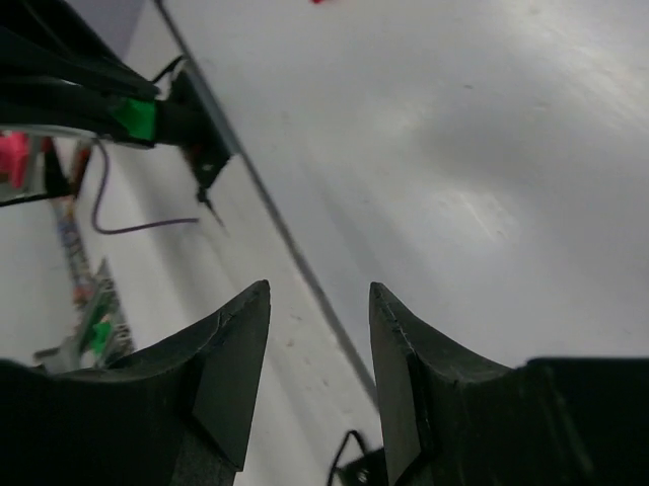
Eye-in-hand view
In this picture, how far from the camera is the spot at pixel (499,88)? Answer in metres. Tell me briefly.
The depth of the spot at pixel (499,88) is 0.313 m.
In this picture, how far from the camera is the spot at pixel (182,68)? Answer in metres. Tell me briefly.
The depth of the spot at pixel (182,68) is 0.616 m.
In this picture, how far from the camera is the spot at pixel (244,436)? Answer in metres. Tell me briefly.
The depth of the spot at pixel (244,436) is 0.111 m.
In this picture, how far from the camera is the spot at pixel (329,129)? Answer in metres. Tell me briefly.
The depth of the spot at pixel (329,129) is 0.435 m.
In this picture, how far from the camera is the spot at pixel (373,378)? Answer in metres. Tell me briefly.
The depth of the spot at pixel (373,378) is 0.410 m.
